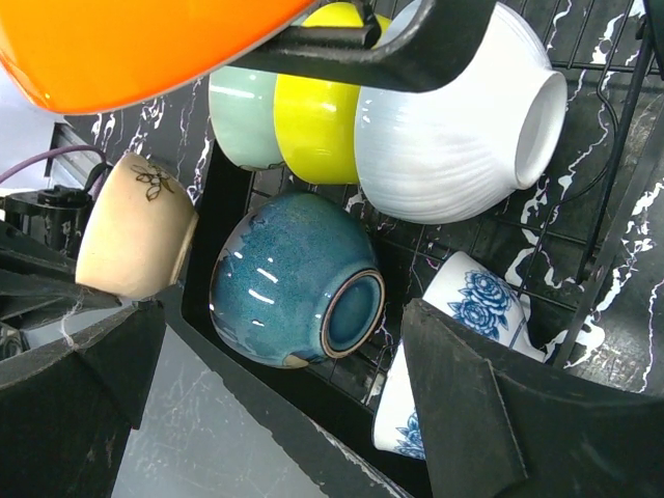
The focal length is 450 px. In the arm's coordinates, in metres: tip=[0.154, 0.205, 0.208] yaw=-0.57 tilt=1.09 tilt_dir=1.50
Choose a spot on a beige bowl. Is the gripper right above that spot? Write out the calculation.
Beige bowl: pixel (142, 220)
Spot straight below the gripper: (488, 283)
Offset right in the image: about -0.180 m
Offset up in the image: about 0.043 m
Image right, in the arm's axes = (cos(yaw), sin(yaw)) = (cos(-0.57), sin(-0.57)) = (0.842, -0.540)
Image up, in the arm's axes = (-sin(yaw), cos(yaw)) = (0.540, 0.842)
Move = offset right * image right + offset up * image up = -0.180 * (0.842, -0.540) + 0.043 * (0.540, 0.842) = (-0.128, 0.133) m
Goal = tip + move = (0.154, 0.205) + (-0.128, 0.133) = (0.026, 0.338) m
Length of the move = sqrt((-0.128)^2 + 0.133^2) = 0.185 m
Lined up (within 0.02 m)? 0.185 >= 0.02, so no
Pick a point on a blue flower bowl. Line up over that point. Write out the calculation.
Blue flower bowl: pixel (298, 285)
Spot straight below the gripper: (488, 283)
Offset right in the image: about -0.065 m
Offset up in the image: about 0.001 m
Image right, in the arm's axes = (cos(yaw), sin(yaw)) = (cos(-0.57), sin(-0.57)) = (0.842, -0.540)
Image up, in the arm's axes = (-sin(yaw), cos(yaw)) = (0.540, 0.842)
Move = offset right * image right + offset up * image up = -0.065 * (0.842, -0.540) + 0.001 * (0.540, 0.842) = (-0.054, 0.036) m
Goal = tip + move = (0.154, 0.205) + (-0.054, 0.036) = (0.100, 0.241) m
Length of the move = sqrt((-0.054)^2 + 0.036^2) = 0.065 m
Lined up before the move (within 0.02 m)? 0.065 >= 0.02, so no
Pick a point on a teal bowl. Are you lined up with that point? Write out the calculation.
Teal bowl: pixel (240, 87)
Spot straight below the gripper: (488, 283)
Offset right in the image: about -0.106 m
Offset up in the image: about 0.122 m
Image right, in the arm's axes = (cos(yaw), sin(yaw)) = (cos(-0.57), sin(-0.57)) = (0.842, -0.540)
Image up, in the arm's axes = (-sin(yaw), cos(yaw)) = (0.540, 0.842)
Move = offset right * image right + offset up * image up = -0.106 * (0.842, -0.540) + 0.122 * (0.540, 0.842) = (-0.023, 0.160) m
Goal = tip + move = (0.154, 0.205) + (-0.023, 0.160) = (0.131, 0.365) m
Length of the move = sqrt((-0.023)^2 + 0.160^2) = 0.162 m
Lined up (within 0.02 m)? 0.162 >= 0.02, so no
